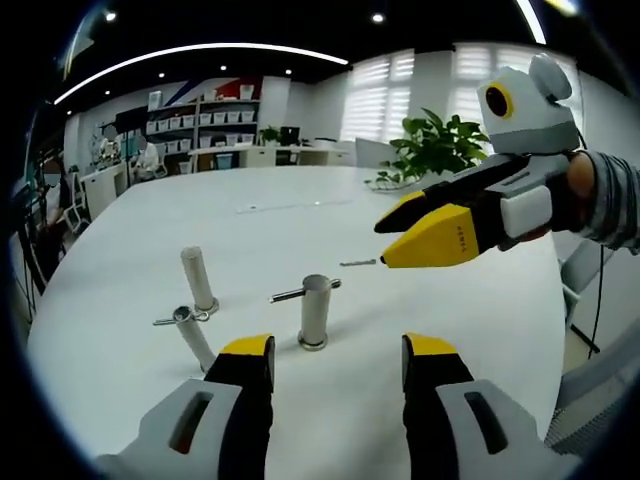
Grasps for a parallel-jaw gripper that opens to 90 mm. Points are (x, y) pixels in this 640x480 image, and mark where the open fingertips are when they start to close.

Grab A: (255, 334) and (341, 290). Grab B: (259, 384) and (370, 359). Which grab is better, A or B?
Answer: A

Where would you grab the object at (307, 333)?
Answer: [[289, 302], [330, 332]]

